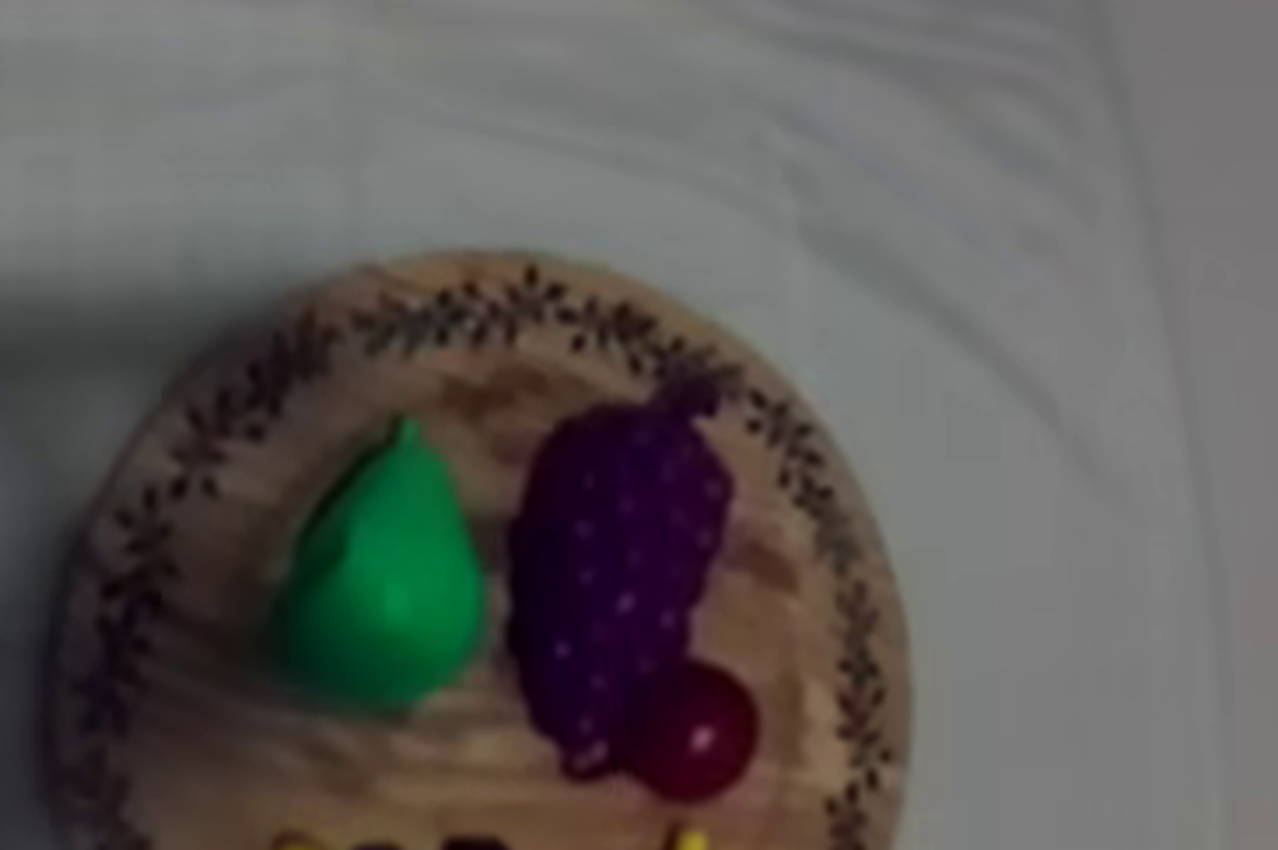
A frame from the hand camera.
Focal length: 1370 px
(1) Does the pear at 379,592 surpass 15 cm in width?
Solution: No
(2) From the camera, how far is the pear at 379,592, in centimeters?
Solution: Approx. 38.6 cm
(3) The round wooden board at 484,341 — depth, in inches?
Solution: Approx. 17.9 in
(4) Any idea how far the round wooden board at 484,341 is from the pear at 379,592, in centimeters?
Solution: Approx. 11.1 cm
